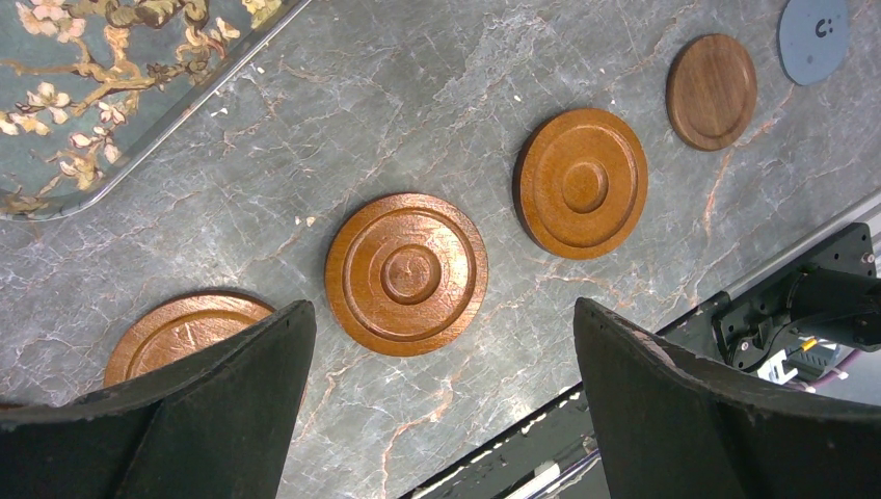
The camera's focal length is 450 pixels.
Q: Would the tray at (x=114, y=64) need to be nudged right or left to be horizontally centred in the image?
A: Right
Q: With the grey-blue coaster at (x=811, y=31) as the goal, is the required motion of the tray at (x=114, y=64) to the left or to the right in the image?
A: Right
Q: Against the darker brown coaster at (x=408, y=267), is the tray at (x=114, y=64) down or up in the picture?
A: Up
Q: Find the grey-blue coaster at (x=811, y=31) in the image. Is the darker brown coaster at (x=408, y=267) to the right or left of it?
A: Left
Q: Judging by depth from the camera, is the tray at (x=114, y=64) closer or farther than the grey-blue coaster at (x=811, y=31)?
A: Closer
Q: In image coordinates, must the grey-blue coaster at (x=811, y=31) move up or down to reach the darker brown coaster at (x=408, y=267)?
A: Down
